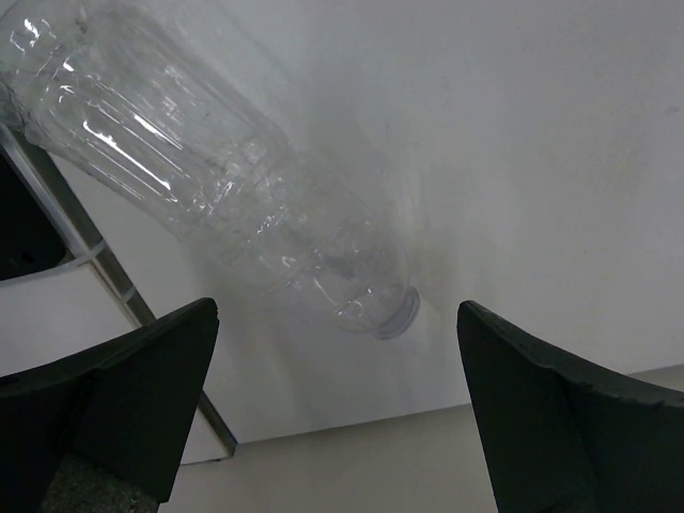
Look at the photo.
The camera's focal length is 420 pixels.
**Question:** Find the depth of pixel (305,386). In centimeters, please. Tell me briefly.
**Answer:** Estimated at 29.7 cm.

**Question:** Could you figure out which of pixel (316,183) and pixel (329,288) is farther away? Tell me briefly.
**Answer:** Pixel (329,288) is further.

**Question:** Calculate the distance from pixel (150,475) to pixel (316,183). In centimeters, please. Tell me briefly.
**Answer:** roughly 14.6 cm

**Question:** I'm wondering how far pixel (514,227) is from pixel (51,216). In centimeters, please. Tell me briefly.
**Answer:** Around 24.6 cm.

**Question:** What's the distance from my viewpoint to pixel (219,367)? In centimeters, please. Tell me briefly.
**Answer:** 28.4 cm, roughly.

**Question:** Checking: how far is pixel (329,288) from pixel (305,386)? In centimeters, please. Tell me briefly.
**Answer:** My estimate is 9.2 cm.

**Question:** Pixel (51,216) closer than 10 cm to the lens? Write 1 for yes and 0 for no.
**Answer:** 0

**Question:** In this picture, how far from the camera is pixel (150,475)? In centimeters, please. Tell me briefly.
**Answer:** Close to 10.2 cm.

